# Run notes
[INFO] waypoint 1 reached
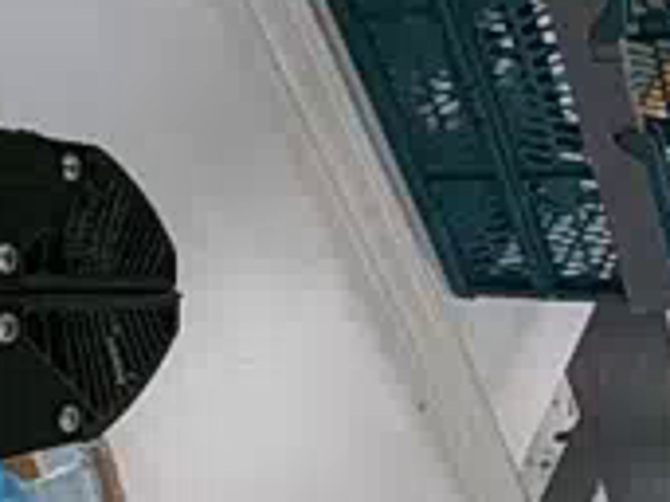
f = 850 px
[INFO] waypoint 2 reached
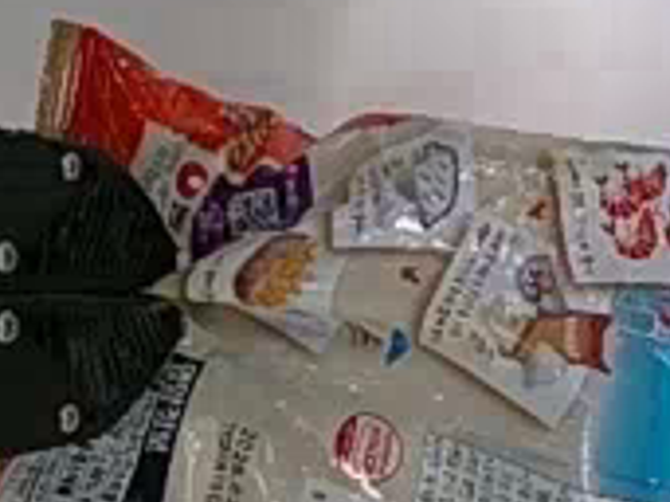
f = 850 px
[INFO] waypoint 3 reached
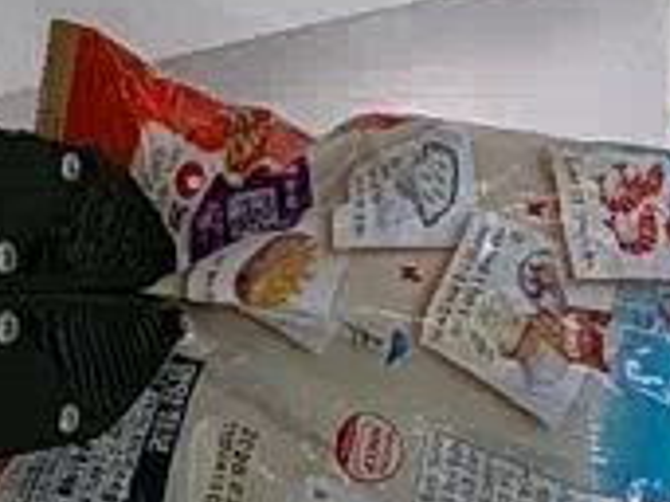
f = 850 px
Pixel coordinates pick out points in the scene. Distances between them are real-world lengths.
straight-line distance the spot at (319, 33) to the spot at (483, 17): 8.9 cm.
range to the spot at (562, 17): 43.5 cm.
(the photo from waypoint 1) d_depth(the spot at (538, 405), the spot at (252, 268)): 25.9 cm.
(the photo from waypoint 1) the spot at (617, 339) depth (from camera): 283.3 cm.
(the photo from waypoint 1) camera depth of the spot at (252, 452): 42.1 cm.
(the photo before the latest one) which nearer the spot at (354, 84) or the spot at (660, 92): The spot at (354, 84).
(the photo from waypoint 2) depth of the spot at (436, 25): 32.3 cm.
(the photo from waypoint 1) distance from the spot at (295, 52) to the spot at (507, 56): 10.7 cm.
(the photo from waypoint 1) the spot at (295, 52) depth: 40.8 cm.
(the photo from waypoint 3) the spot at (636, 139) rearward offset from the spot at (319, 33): 12.2 cm.
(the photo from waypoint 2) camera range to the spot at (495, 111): 33.4 cm.
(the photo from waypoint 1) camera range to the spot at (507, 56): 42.7 cm.
